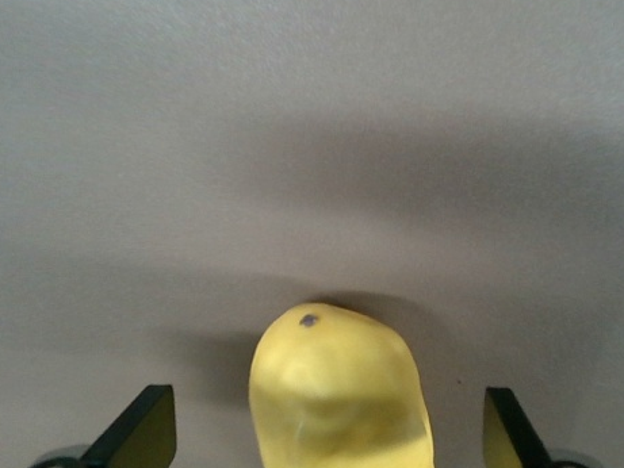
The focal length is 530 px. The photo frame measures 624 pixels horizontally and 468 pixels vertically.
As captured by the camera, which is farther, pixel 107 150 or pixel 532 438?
pixel 107 150

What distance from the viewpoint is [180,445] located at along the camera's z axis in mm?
195

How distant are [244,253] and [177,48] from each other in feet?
0.210

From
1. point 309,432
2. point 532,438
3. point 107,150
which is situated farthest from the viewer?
point 107,150

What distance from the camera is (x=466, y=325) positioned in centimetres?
17.0

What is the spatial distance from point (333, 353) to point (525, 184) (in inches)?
3.01

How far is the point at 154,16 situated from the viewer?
0.150 meters

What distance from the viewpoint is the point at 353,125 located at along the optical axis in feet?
0.505

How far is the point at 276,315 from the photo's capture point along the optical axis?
17.6cm

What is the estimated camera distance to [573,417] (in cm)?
17.7

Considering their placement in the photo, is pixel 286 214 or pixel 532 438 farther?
pixel 286 214

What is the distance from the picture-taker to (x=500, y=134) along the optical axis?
0.494 ft

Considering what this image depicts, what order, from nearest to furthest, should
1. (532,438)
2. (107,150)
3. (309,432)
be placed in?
1. (532,438)
2. (309,432)
3. (107,150)

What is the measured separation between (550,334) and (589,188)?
0.050 metres

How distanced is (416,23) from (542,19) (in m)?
0.035

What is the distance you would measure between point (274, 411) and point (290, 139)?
0.256 feet

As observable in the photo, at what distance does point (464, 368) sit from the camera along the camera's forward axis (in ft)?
0.575

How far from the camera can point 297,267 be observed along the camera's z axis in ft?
0.555

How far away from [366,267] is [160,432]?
0.075m

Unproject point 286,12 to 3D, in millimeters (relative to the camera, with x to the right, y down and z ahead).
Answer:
(-7, -62, 146)

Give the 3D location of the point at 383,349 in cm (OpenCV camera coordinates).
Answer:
(2.1, 3.3, 15.1)

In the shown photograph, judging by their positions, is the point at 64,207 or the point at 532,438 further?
the point at 64,207

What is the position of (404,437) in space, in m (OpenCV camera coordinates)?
(0.026, 0.057, 0.145)
